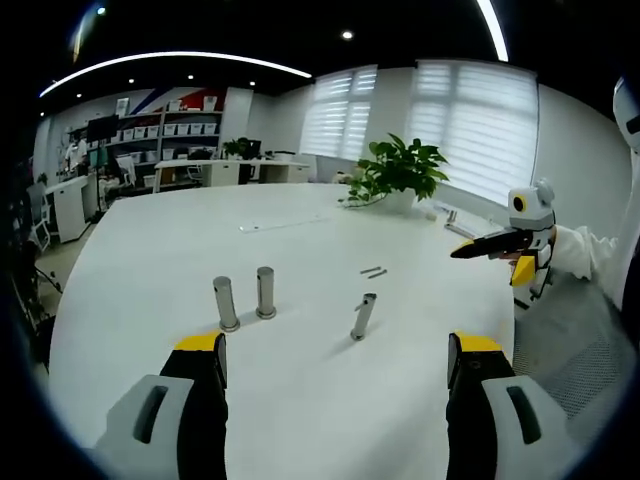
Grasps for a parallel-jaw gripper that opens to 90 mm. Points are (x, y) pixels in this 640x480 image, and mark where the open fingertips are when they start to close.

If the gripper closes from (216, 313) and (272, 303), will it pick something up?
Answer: No

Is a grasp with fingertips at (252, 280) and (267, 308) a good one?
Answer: Yes

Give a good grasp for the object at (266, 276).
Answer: [[244, 301], [283, 283]]

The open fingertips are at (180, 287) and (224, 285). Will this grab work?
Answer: No

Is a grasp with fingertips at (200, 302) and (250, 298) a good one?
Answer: Yes

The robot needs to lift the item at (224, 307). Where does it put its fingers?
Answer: [[207, 305], [242, 300]]

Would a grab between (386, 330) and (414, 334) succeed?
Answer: No

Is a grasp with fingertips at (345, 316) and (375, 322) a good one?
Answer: Yes

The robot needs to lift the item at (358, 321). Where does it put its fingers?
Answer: [[352, 309], [367, 327]]

